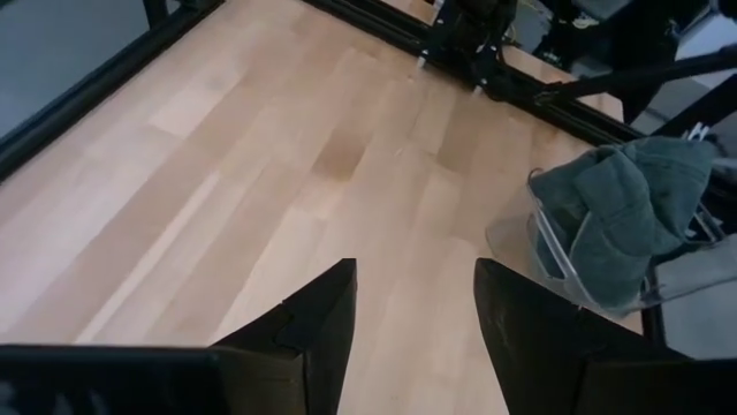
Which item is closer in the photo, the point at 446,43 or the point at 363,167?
the point at 363,167

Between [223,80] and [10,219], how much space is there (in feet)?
0.903

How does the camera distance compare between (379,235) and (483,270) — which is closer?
(483,270)

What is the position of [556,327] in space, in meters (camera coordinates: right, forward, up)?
(0.033, 0.066, -0.021)

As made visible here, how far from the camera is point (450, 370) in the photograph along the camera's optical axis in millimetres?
383

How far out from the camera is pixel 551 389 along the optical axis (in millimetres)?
63

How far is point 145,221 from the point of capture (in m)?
0.368

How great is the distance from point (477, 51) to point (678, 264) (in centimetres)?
43.4

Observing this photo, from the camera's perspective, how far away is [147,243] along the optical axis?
359 millimetres

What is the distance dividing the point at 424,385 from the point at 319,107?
374 millimetres

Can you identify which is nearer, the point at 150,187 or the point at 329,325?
the point at 329,325

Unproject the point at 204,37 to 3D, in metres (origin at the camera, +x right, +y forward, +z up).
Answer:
(-0.237, 0.523, 0.247)

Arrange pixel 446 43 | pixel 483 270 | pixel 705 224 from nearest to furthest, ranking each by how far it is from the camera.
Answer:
pixel 483 270 < pixel 705 224 < pixel 446 43

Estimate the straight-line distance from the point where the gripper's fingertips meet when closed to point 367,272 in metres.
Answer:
0.306

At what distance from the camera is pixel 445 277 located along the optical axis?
43.8cm

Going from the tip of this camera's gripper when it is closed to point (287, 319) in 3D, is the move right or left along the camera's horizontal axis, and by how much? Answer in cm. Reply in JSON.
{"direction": "left", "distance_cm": 2.5}

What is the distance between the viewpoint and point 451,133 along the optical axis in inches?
22.64

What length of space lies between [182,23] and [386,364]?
0.516m

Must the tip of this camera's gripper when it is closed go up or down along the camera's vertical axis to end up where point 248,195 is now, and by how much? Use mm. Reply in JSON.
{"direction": "up", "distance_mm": 38}

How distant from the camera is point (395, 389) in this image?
1.173ft

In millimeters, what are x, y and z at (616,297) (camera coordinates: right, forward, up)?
(226, 340, -79)

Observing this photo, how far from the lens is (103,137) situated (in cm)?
40.0

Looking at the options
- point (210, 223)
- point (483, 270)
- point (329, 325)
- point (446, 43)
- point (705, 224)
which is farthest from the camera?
point (446, 43)

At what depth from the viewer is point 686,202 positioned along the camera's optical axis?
36.9cm

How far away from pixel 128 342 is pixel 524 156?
0.569m

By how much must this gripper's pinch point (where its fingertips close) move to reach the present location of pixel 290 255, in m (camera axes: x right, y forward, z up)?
(-0.096, 0.286, -0.027)

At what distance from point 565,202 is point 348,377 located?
28.4 centimetres
